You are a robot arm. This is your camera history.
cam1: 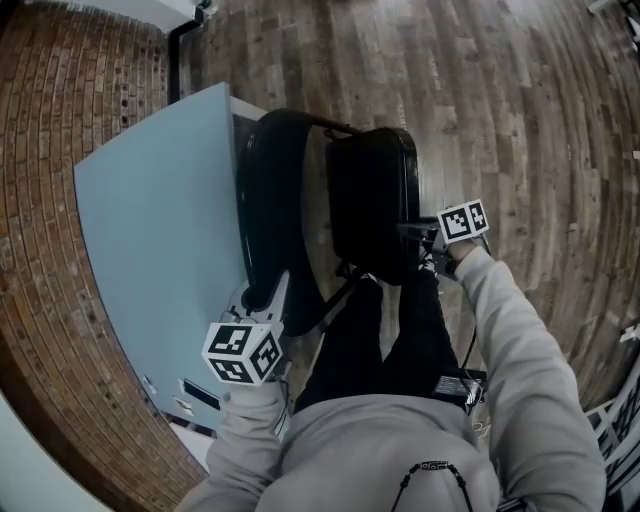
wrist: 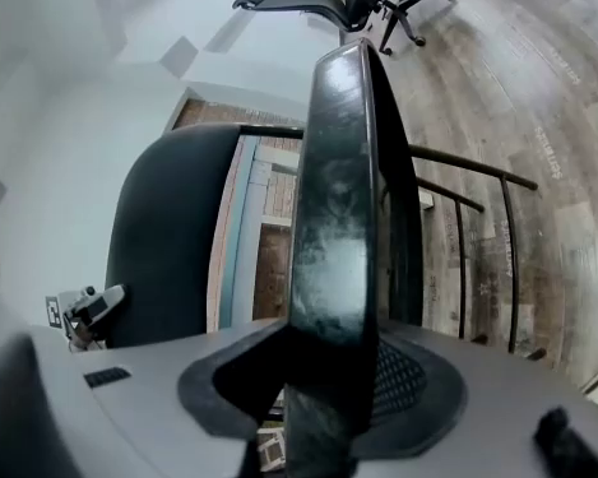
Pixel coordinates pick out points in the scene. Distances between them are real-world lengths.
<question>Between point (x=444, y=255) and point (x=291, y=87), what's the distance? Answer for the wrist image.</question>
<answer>5.4 feet.</answer>
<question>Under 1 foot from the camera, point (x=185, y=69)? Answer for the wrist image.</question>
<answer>No.</answer>
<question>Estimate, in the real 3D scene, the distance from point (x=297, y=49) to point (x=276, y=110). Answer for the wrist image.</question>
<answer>4.1 feet.</answer>
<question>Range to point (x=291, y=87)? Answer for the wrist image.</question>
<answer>4.4 feet.</answer>
